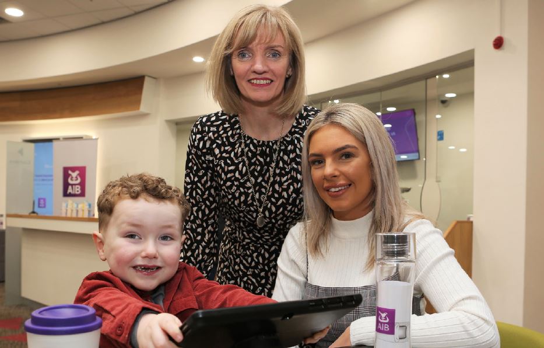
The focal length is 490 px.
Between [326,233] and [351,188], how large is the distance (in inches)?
7.9

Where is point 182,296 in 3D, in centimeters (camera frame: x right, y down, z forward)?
(-22, 30, 119)

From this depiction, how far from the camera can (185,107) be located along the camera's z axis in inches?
303

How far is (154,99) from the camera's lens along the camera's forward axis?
26.4 feet

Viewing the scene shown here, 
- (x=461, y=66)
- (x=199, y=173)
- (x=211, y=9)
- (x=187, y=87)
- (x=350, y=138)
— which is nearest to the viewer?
(x=350, y=138)

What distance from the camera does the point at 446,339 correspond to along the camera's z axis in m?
1.15

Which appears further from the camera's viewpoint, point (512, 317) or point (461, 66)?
point (461, 66)

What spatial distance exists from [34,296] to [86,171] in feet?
6.50

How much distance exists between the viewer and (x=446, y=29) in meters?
4.28

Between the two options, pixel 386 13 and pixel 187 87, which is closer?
pixel 386 13

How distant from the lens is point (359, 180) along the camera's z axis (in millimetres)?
1489

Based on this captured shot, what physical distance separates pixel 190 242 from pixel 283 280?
52 cm

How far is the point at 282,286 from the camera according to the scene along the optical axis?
157 centimetres

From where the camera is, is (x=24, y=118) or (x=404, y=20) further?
(x=24, y=118)

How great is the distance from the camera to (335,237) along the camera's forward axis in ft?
5.24

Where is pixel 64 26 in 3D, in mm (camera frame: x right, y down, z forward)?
(-3321, -2355, 7770)

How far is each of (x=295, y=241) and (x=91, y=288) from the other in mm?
784

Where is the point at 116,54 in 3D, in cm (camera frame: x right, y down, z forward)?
(-234, -179, 730)

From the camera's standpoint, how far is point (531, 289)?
352 centimetres

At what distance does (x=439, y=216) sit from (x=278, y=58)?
3508mm

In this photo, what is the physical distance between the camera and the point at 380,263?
2.64ft

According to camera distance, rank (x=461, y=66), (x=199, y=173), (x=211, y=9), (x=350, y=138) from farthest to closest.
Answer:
(x=211, y=9) > (x=461, y=66) > (x=199, y=173) > (x=350, y=138)

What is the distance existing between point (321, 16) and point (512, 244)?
2.93 meters
